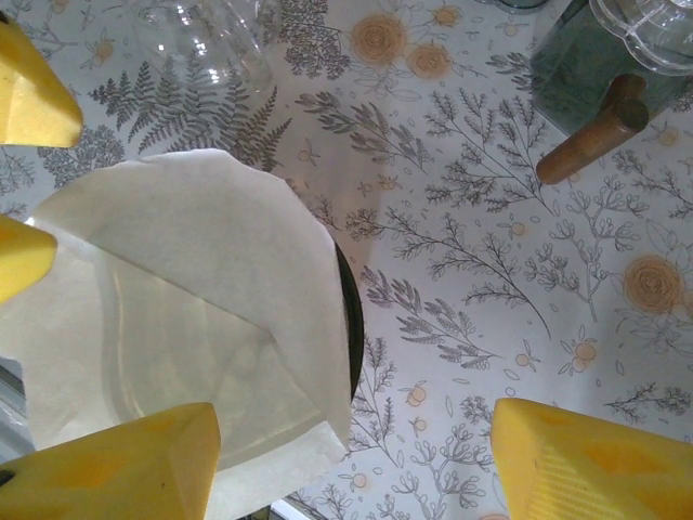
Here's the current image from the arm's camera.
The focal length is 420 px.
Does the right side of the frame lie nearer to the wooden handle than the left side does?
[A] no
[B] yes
B

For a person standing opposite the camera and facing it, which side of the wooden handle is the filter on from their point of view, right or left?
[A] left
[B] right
B

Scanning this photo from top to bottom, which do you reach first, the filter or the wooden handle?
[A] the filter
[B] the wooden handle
B

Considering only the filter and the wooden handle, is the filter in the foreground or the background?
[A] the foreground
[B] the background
A

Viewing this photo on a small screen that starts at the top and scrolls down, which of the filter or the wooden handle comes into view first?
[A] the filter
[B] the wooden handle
B

